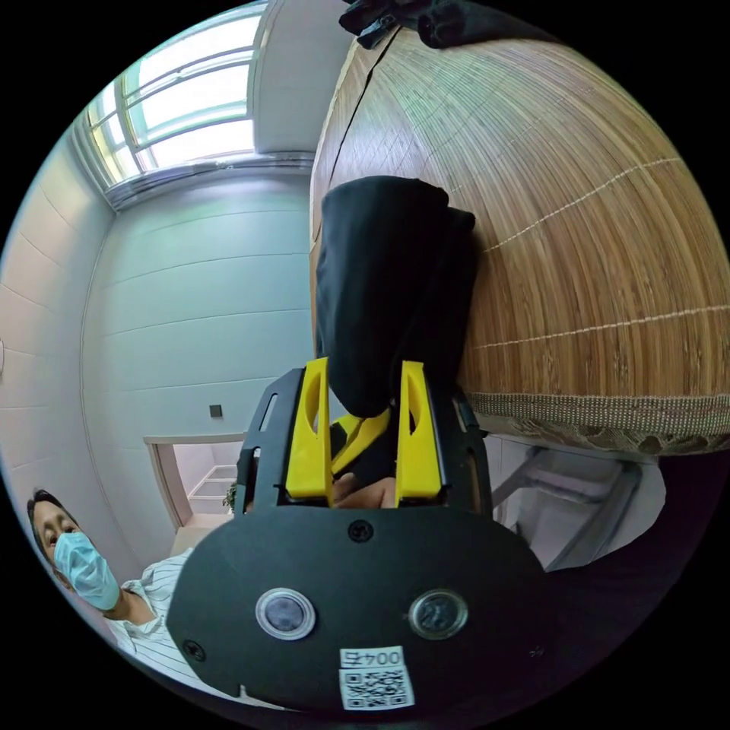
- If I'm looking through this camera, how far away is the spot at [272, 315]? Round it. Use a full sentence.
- The camera depth at the spot at [272, 315] is 2.0 metres.
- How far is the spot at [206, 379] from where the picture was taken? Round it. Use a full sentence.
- Seen from the camera, the spot at [206, 379] lies at a depth of 1.9 metres.
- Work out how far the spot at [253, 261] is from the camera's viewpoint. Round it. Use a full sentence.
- The spot at [253, 261] lies at roughly 2.0 metres from the camera.
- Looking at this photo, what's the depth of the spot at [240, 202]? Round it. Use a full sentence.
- Relative to the camera, the spot at [240, 202] sits at a depth of 1.9 metres.
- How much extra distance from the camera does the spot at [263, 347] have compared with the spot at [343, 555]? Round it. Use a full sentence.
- Seen from the camera, the spot at [263, 347] lies further off than the spot at [343, 555] by about 2.0 metres.
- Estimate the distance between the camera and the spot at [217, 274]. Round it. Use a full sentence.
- The estimated depth of the spot at [217, 274] from the camera is 1.9 metres.
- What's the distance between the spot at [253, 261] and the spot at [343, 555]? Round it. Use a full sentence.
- The vector from the spot at [253, 261] to the spot at [343, 555] has a length of 2.6 metres.
